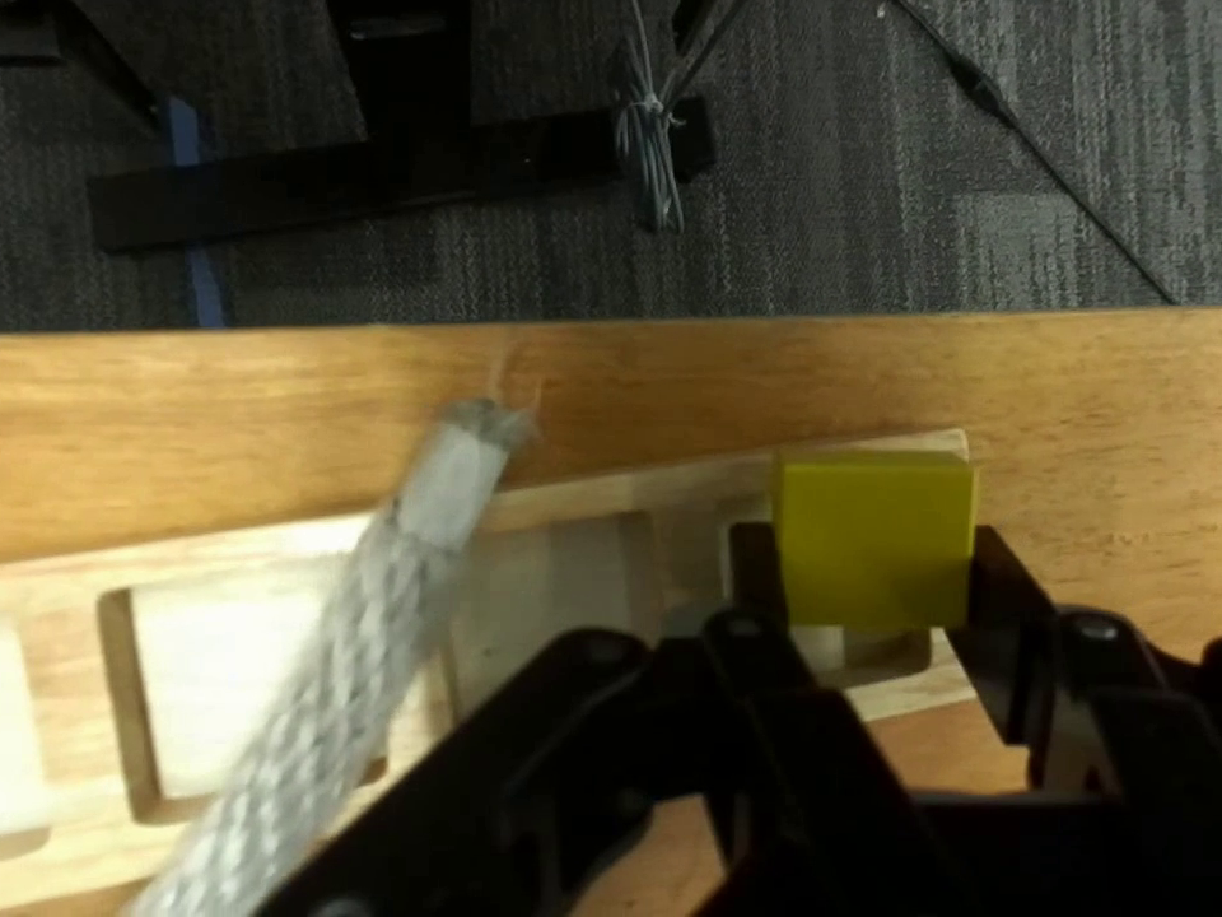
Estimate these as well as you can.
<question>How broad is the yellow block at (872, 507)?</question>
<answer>Approximately 0.032 m.</answer>
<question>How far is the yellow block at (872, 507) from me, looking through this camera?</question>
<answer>Depth: 0.150 m.</answer>
